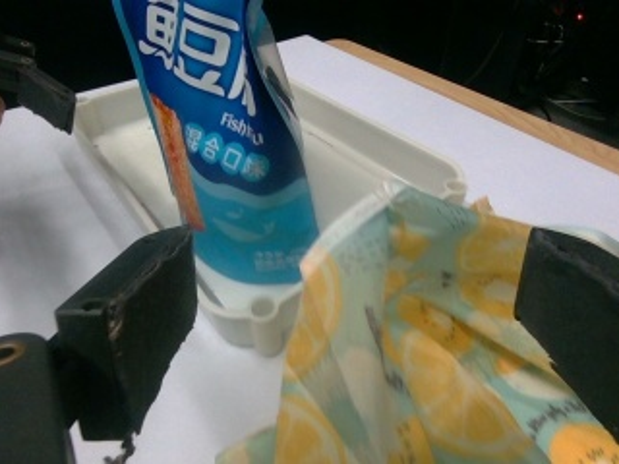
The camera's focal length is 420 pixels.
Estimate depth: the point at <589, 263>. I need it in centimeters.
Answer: About 7.6 centimetres.
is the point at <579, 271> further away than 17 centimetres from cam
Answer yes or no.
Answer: No.
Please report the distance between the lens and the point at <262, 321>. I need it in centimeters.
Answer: About 21.4 centimetres.
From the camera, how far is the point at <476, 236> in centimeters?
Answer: About 18.0 centimetres.
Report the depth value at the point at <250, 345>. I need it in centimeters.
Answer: About 24.1 centimetres.
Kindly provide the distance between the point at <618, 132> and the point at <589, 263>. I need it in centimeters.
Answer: About 191.4 centimetres.
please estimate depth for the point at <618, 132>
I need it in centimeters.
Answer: About 157.5 centimetres.
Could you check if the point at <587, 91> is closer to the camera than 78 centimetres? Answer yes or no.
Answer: No.
